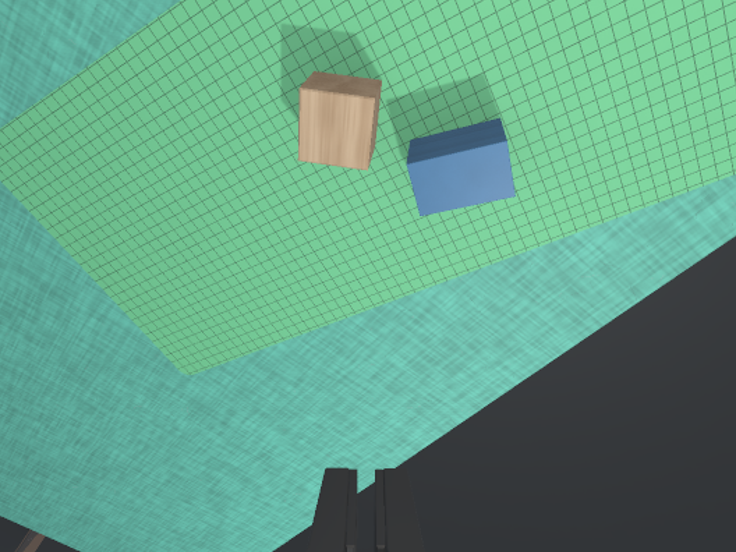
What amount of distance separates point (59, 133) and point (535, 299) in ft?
1.352

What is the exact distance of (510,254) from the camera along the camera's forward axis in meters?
0.430

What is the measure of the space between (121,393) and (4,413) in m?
0.170

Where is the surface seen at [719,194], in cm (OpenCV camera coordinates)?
(25.8, -6.0, 38.3)

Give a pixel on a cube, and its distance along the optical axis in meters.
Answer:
(338,120), 0.338 meters

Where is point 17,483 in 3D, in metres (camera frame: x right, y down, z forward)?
(-0.477, 0.283, 0.712)

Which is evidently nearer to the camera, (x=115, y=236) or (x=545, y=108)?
(x=545, y=108)

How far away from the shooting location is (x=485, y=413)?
1.419 meters

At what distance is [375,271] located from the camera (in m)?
0.455

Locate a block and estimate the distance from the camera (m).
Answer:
(460, 167), 0.345 m

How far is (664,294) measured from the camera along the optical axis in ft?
3.780

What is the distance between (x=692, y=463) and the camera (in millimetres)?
1432

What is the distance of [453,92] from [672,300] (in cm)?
102.1

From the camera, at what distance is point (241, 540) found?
0.728 metres

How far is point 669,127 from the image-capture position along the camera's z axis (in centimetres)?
36.2

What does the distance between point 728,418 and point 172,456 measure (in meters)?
1.363

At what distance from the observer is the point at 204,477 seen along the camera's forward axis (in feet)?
2.148
